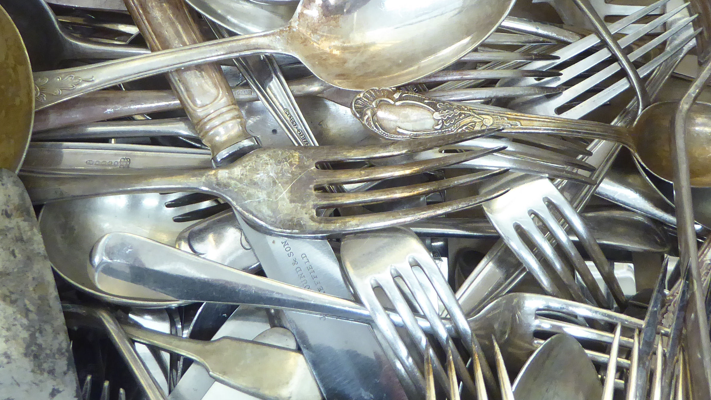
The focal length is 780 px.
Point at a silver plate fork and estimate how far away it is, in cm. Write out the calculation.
Pixel: (409, 295)
Edges: (360, 234), (490, 380)
Apparent span = √((490 - 360)² + (380 - 234)²) = 195 px
Physical span ≈ 5.9 cm
Distance from the camera = focal length × physical span / apparent span = 780 × 5.9 / 195 = 23.6 cm
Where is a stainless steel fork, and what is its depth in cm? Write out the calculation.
Pixel: (297, 186)
Edges: (31, 190), (497, 190)
Apparent span = 497 - 31 = 466 px
Physical span ≈ 14.2 cm
Distance from the camera = focal length × physical span / apparent span = 780 × 14.2 / 466 = 23.8 cm
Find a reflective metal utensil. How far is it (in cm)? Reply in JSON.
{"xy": [355, 20], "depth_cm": 25.3}
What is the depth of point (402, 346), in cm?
23.1
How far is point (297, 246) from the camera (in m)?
0.24
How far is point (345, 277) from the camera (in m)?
0.24
